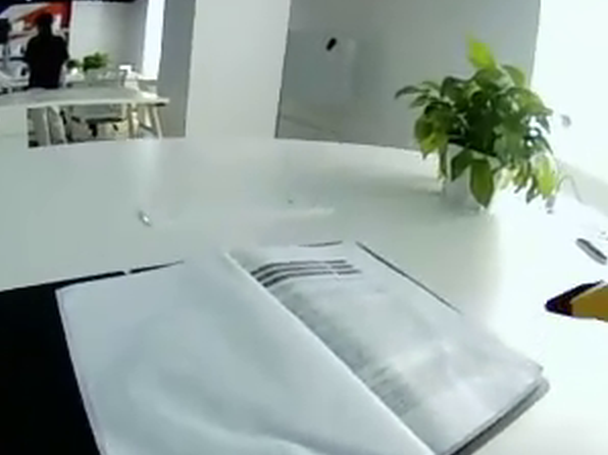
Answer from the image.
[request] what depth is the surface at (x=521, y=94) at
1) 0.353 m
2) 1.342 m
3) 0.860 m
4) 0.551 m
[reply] 3
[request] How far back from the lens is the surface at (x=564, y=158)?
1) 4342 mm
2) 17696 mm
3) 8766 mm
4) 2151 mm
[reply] 4
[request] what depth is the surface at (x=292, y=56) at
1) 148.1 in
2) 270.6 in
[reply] 1
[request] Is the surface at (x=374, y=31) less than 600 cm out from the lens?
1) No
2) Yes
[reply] 2
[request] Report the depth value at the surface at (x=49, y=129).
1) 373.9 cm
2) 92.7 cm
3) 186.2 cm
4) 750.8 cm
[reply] 1
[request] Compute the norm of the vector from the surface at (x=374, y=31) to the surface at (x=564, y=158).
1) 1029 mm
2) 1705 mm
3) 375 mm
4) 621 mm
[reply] 2
